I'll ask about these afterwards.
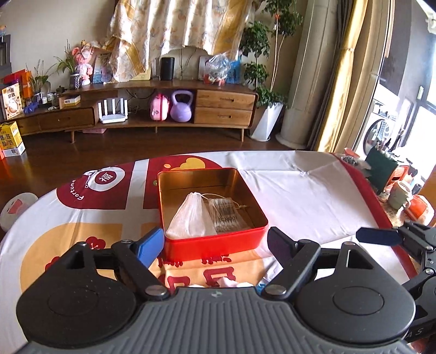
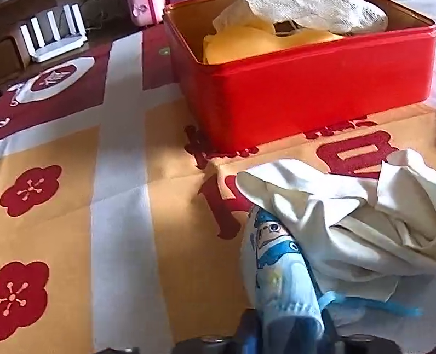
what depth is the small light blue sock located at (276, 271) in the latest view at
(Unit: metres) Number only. 0.13
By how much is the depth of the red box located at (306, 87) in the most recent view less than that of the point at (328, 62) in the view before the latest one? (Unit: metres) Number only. 1.10
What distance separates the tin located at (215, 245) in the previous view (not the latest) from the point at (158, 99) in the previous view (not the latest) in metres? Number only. 1.43
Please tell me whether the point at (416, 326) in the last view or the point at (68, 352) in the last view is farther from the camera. point at (68, 352) in the last view
